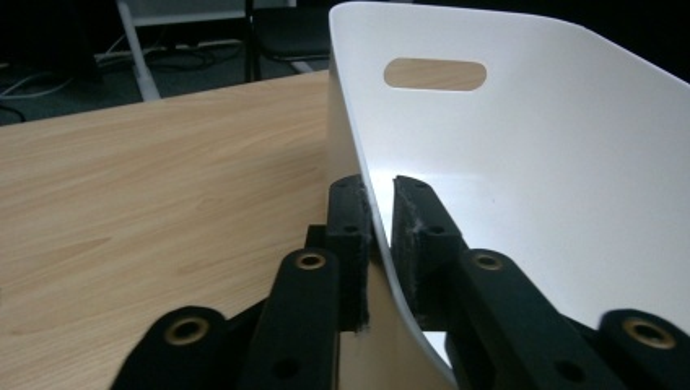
- depth difference (the spot at (262,41) farther than the thin basket wall at (528,163)): 72.4 centimeters
- depth difference (the spot at (57,187) farther than the spot at (607,221)): 6.6 centimeters
- depth difference (the spot at (536,147) farther than the spot at (666,189)): 8.5 centimeters
- depth difference (the spot at (210,153) farther than the spot at (653,119)): 14.0 centimeters
- distance the spot at (57,187) to the thin basket wall at (528,163): 38.9 centimeters
- true distance the spot at (666,189) to the spot at (210,153): 34.5 centimeters
